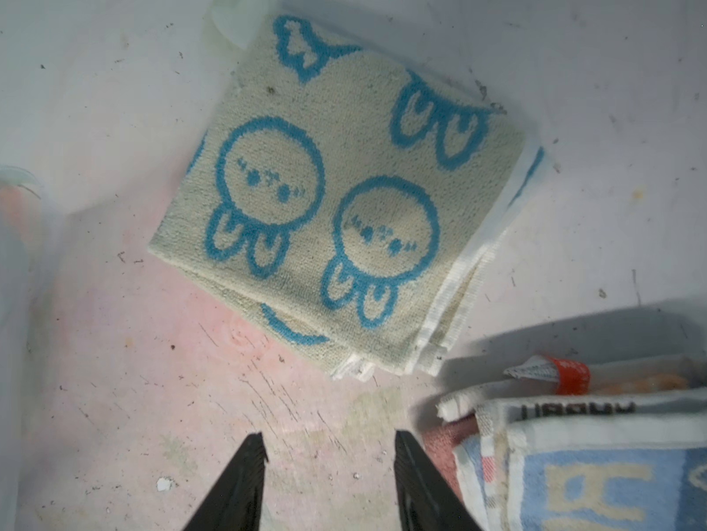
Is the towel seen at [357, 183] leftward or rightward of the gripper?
Right.
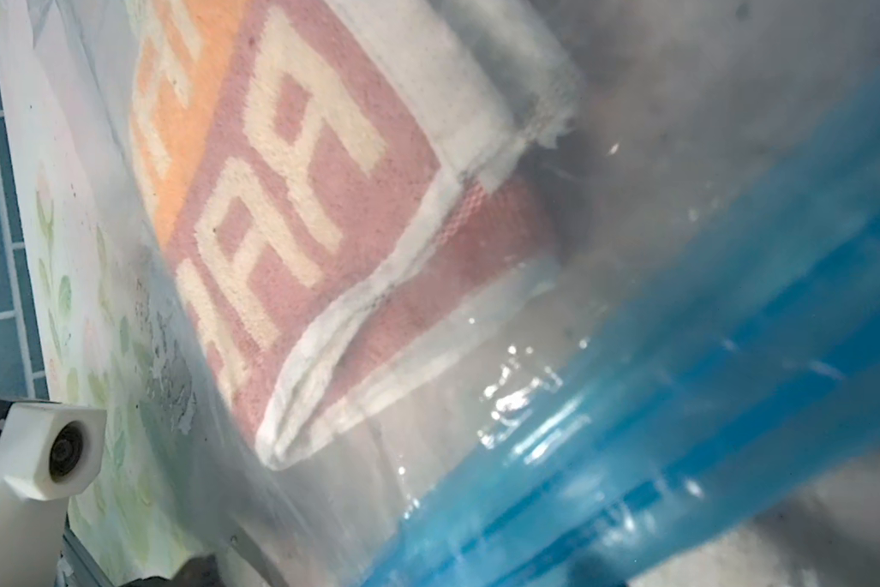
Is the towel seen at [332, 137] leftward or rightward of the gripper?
Left.
